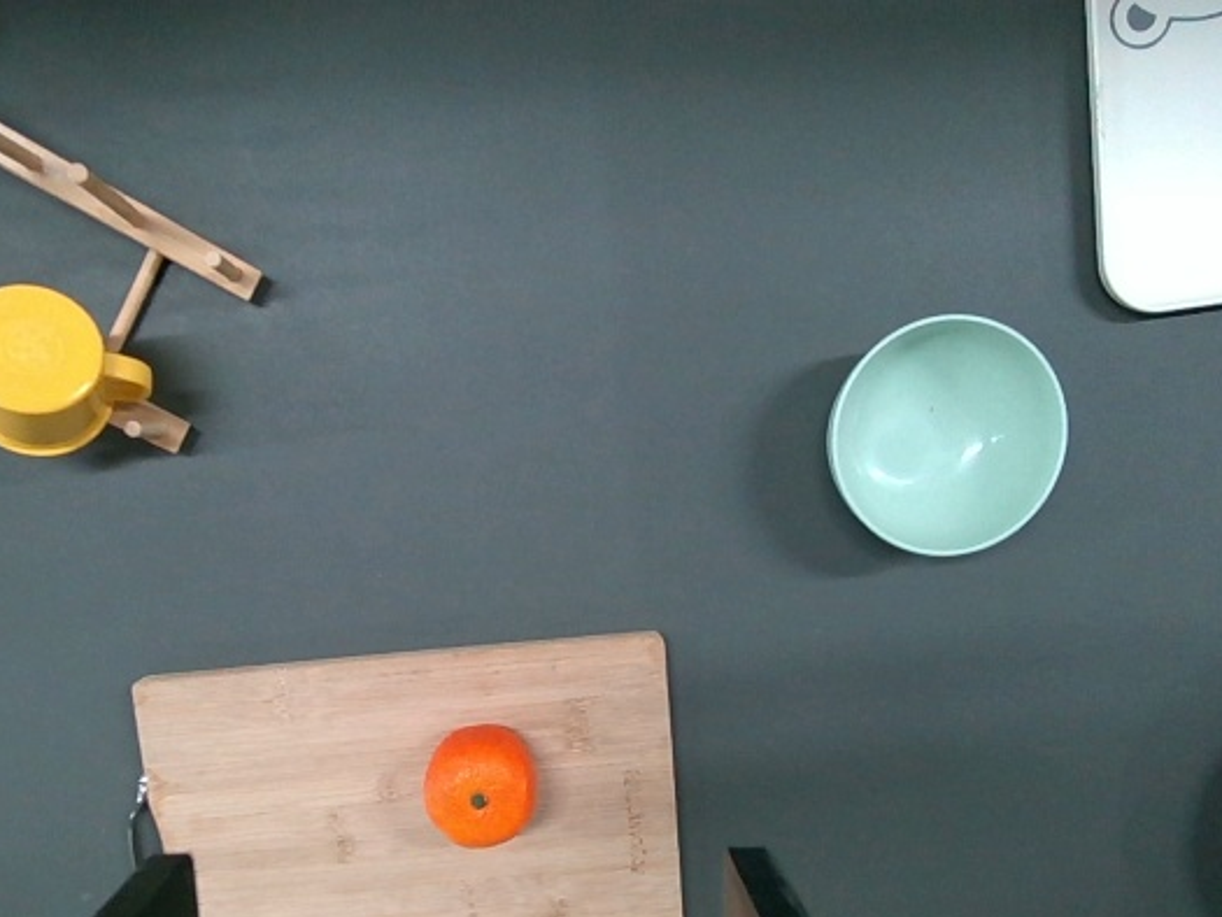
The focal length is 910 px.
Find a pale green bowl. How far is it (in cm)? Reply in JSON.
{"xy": [946, 441], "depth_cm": 55.0}
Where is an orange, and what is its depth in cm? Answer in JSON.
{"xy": [480, 785], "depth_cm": 51.5}
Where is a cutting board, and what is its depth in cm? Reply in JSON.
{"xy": [340, 908], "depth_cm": 58.0}
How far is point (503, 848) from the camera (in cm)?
57.6
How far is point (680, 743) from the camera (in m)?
0.580
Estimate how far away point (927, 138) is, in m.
0.537
